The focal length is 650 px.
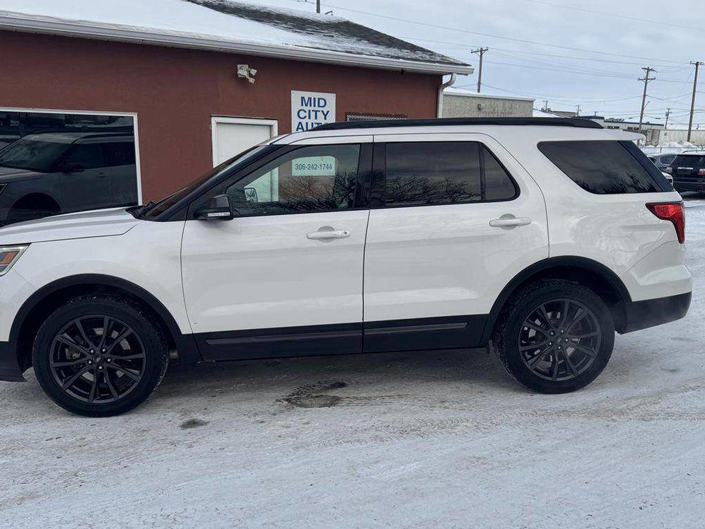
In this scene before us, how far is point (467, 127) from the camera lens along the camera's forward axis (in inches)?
183

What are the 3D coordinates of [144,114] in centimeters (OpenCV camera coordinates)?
(-307, -221, 966)

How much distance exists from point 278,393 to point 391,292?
3.85 feet

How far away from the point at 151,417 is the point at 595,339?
10.3 ft

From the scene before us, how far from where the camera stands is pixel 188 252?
167 inches

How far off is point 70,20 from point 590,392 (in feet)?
25.6

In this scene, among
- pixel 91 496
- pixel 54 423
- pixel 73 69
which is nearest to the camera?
pixel 91 496

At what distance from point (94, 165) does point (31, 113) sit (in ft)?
3.41

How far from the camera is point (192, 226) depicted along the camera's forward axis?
4290 mm

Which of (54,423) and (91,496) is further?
(54,423)

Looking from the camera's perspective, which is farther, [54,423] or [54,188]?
[54,188]

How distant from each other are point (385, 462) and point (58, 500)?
1756mm

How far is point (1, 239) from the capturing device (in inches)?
172

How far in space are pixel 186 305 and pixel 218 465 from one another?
1.11 m

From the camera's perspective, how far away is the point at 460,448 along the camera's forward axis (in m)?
3.82

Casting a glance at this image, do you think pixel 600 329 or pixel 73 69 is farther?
pixel 73 69

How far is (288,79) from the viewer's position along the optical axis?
35.9ft

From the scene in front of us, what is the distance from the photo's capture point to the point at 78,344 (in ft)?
14.1

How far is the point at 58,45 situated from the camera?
29.0 ft

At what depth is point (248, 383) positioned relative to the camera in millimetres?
5003

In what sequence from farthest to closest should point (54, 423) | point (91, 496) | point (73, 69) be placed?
point (73, 69) > point (54, 423) > point (91, 496)

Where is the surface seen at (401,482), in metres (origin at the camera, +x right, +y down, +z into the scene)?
(0.26, 1.17, 3.44)

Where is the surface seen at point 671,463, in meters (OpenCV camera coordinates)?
(1.78, 1.11, 3.58)
